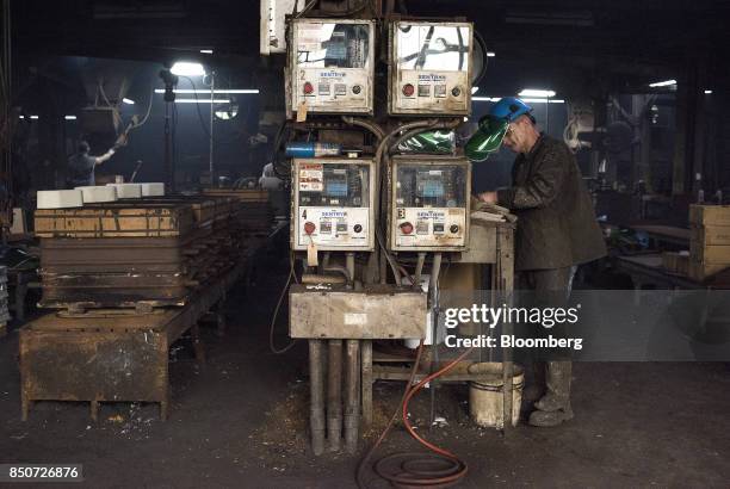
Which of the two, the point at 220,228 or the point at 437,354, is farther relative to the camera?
the point at 220,228

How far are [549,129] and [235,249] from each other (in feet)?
57.5

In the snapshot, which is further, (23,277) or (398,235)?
(23,277)

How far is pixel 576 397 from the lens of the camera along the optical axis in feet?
16.0

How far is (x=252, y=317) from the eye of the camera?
7.51 m

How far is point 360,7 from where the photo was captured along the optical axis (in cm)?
409

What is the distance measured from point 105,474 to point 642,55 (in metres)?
11.2

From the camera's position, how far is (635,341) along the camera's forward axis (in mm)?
6398

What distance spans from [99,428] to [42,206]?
1402 millimetres

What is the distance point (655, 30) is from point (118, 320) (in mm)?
9206

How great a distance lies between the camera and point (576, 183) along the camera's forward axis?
14.5ft

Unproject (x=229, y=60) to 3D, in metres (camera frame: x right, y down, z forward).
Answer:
(-2.05, -2.79, 11.41)

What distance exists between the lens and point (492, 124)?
4387 mm

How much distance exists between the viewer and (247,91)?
18734mm

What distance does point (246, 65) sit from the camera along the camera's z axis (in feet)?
37.4

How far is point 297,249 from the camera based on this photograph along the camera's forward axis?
12.7 feet

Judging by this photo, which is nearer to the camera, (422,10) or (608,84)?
(422,10)

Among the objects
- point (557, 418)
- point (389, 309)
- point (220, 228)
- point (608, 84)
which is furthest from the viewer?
point (608, 84)

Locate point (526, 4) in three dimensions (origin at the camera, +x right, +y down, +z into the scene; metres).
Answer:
(2.09, -3.11, 9.73)

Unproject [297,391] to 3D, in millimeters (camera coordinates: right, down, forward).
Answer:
(-442, 966, 4934)

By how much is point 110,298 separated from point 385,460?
201 cm

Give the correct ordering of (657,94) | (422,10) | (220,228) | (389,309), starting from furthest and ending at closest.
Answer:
(657,94)
(422,10)
(220,228)
(389,309)

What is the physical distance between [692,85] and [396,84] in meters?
9.54
